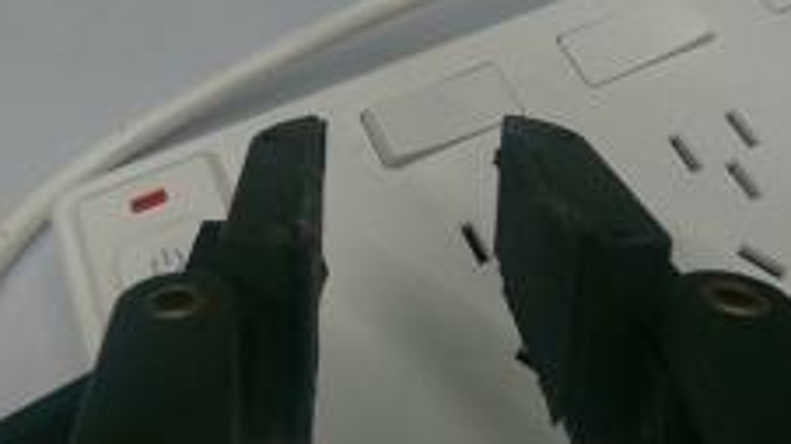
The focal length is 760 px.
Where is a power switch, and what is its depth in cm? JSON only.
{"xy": [414, 124], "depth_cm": 14.6}
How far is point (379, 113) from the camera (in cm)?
14.7
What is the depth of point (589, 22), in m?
0.158
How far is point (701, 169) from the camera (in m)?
0.140
